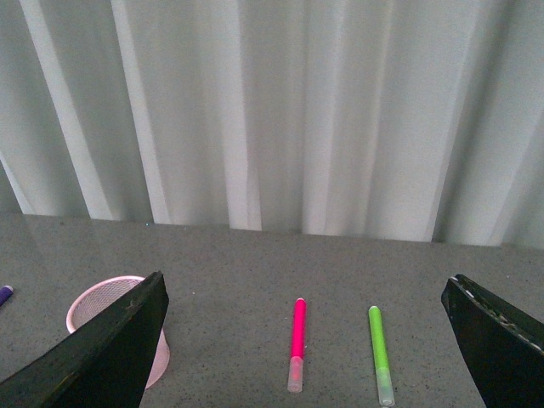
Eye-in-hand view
Right now, the green marker at (376, 331) is 37.1 centimeters from the gripper tips.
Measured at the fingertips, my distance to the pink pen at (299, 319) is 36.6 centimeters.
